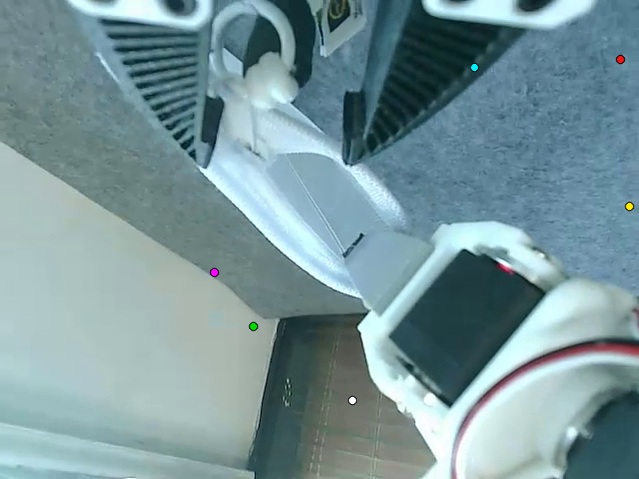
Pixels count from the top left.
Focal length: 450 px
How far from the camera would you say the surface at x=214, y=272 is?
63.4 cm
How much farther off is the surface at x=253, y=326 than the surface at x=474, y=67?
63.0 cm
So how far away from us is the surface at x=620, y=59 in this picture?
25.9 cm
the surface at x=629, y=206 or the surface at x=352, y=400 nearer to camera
the surface at x=629, y=206
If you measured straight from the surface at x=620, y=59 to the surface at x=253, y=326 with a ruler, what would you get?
58.2 cm
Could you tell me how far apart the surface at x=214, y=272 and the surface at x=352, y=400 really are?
27.5 cm
